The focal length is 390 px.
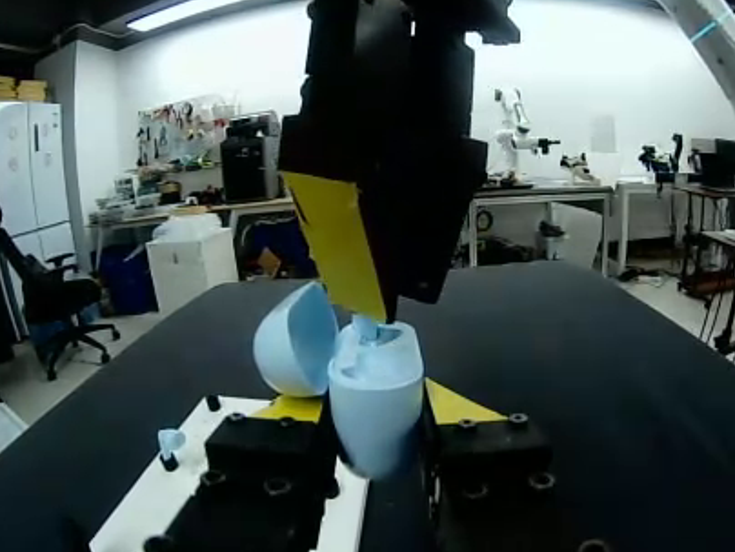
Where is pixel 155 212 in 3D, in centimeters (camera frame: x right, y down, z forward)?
(-175.0, -48.4, 279.0)

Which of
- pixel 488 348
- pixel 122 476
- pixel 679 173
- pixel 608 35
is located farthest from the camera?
pixel 608 35

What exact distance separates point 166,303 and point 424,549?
2.409m

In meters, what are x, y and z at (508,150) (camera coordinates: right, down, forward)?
(1.023, -0.898, 2.547)

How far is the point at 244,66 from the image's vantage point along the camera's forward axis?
2869mm

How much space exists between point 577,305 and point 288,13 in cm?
336.1

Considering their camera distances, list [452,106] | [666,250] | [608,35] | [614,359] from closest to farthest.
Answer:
[452,106], [614,359], [608,35], [666,250]

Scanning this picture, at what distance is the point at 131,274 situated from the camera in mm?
2613

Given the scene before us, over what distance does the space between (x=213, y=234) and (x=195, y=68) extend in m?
1.925

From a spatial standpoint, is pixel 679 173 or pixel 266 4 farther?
pixel 266 4

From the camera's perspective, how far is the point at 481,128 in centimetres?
275.5

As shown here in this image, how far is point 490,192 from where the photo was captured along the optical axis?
2115 mm

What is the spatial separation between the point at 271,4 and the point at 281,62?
0.616 m

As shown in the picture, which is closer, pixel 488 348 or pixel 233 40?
pixel 488 348

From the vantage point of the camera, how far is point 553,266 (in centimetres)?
62.2

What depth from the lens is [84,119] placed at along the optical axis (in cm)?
264.4

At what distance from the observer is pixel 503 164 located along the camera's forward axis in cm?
271.2

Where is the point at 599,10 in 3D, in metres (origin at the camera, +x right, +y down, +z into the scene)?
(2.049, -2.296, 2.314)

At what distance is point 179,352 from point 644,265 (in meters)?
3.419

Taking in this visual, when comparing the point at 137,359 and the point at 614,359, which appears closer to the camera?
the point at 614,359

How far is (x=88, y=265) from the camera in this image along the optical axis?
9.301ft

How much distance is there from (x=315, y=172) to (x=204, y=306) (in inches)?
22.73

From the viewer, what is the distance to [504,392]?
311 mm
